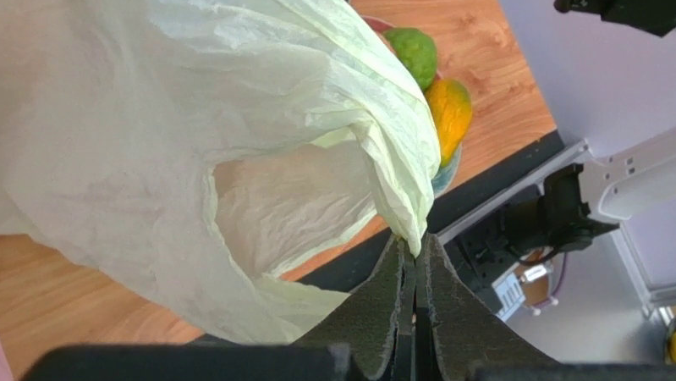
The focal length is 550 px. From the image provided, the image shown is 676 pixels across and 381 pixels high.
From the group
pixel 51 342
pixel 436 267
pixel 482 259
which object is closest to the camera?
pixel 436 267

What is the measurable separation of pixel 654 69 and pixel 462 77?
1.007 feet

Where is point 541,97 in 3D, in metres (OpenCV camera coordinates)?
(0.328, -0.149, 0.847)

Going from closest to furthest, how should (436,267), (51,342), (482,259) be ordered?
(436,267), (51,342), (482,259)

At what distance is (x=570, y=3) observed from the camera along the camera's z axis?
26.7 cm

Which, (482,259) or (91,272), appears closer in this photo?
(91,272)

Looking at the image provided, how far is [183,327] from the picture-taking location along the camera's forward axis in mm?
434

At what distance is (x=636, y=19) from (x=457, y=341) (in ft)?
0.844

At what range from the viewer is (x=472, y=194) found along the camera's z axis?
0.678m

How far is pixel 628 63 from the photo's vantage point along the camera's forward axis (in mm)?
787

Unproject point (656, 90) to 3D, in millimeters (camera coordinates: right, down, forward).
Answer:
(484, -152, 770)

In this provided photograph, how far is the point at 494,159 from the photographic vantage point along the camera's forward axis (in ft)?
2.371

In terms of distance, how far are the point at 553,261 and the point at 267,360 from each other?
75.5 cm

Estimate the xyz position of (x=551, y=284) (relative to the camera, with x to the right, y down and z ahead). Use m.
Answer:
(0.285, 0.127, 0.705)

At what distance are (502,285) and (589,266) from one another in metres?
0.222

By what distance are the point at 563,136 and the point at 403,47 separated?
1.487ft

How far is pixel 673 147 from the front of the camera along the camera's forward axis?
464 millimetres

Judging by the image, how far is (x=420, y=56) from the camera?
0.567m

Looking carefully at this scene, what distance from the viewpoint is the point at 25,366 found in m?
0.372

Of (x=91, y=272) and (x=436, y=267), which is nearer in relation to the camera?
(x=436, y=267)

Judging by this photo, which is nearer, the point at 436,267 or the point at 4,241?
the point at 436,267

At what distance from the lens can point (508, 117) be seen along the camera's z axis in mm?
771

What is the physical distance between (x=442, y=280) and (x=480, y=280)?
54.4 cm
